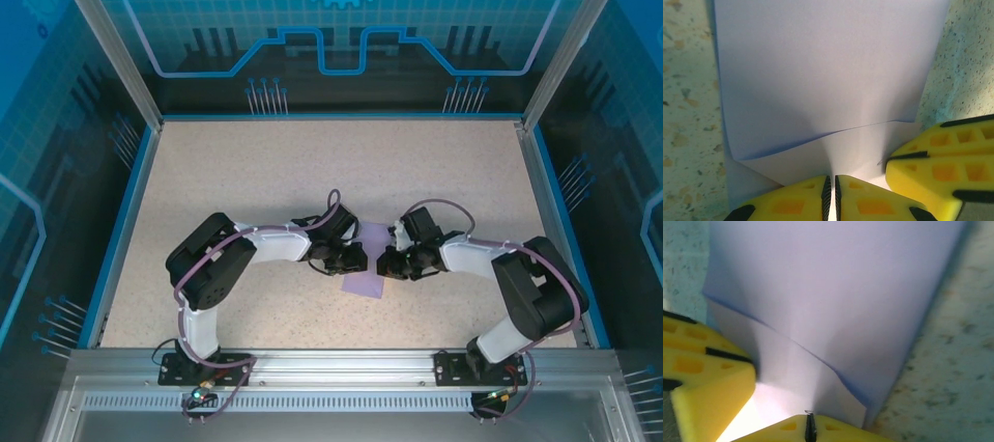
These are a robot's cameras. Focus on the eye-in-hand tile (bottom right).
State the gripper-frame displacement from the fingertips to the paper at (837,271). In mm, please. 8 millimeters right; 59 millimeters up; 7 millimeters forward.
